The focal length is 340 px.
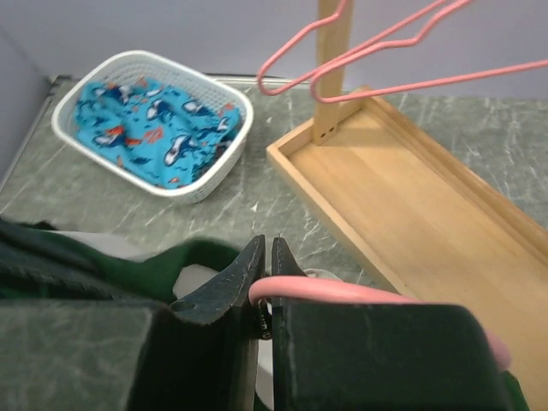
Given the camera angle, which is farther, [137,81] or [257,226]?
[137,81]

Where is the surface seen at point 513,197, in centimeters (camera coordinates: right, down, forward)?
(40.4, -1.1, 57.8)

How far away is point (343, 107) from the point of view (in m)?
0.630

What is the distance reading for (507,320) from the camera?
48.8 cm

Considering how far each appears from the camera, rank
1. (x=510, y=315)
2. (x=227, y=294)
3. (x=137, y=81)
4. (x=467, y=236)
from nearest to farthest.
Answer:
(x=227, y=294), (x=510, y=315), (x=467, y=236), (x=137, y=81)

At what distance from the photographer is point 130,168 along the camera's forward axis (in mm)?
571

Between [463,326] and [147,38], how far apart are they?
799 millimetres

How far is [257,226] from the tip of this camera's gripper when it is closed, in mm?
438

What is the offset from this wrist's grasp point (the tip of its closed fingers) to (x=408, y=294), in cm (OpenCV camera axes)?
(18.5, 10.9, 32.1)

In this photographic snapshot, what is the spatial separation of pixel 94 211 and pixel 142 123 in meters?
0.187

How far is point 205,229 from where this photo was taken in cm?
58.9

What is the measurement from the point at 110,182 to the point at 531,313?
743 millimetres

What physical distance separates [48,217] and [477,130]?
2.722ft

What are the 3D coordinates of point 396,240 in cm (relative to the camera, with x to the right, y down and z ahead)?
(19.0, 6.0, 55.3)

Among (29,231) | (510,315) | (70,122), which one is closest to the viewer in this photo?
(29,231)

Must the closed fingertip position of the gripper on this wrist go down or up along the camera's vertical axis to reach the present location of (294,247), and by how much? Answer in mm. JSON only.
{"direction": "down", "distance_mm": 55}

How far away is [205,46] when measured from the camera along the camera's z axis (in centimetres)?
69.4

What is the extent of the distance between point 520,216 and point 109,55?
85.3 centimetres

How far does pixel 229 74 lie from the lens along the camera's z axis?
29.72 inches

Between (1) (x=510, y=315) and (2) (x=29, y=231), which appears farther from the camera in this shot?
(1) (x=510, y=315)

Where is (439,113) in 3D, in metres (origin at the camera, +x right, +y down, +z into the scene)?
(0.317, -0.180, 0.667)

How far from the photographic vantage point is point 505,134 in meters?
0.635

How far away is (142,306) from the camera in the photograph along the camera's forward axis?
1.34 inches

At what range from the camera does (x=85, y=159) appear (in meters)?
0.675

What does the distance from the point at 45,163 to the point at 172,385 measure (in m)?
0.797

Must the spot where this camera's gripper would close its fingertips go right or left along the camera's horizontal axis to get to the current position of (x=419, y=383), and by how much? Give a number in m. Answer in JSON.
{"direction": "right", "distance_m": 0.018}

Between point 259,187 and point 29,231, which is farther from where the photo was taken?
point 259,187
